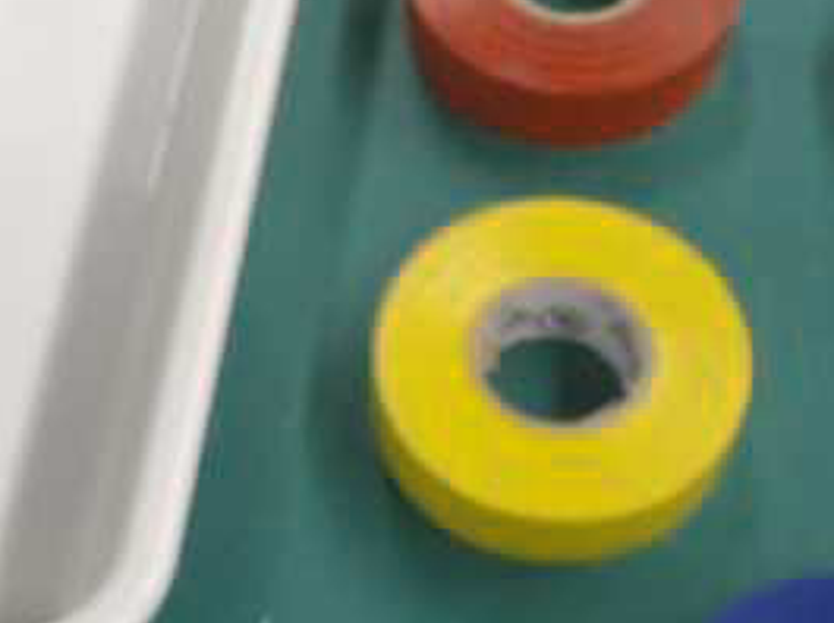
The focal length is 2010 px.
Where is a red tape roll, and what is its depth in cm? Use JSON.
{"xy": [546, 77], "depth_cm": 42.2}
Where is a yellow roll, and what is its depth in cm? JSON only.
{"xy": [533, 269], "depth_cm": 40.2}
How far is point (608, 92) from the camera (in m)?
0.422
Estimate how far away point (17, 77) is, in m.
0.442
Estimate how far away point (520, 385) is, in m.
0.409
